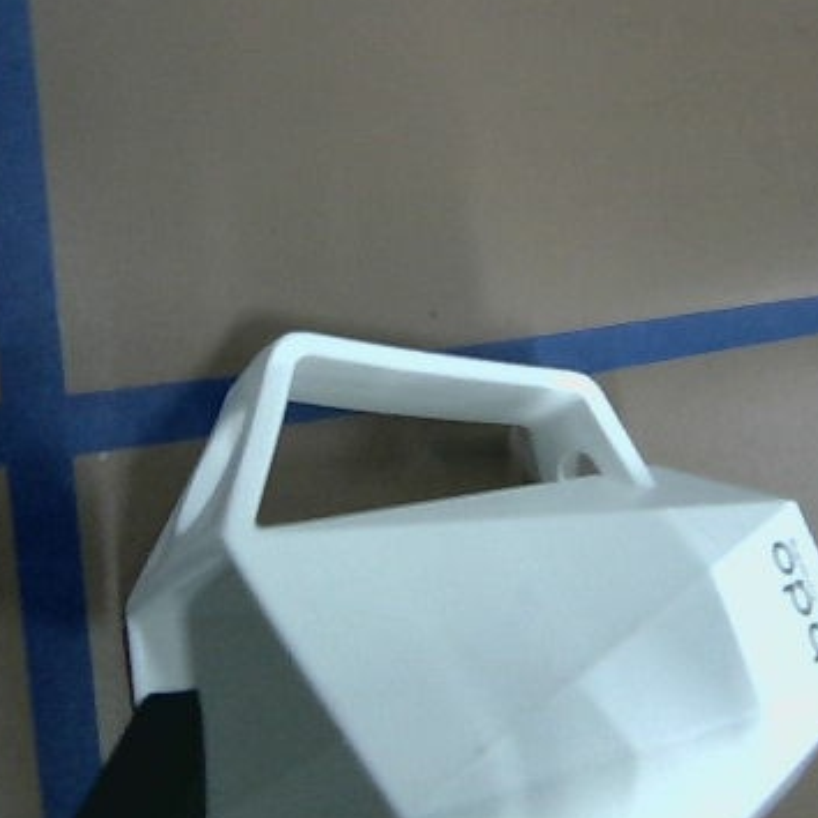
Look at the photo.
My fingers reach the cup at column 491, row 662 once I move 0.3 in to the left, 0.6 in up and 0.8 in back.
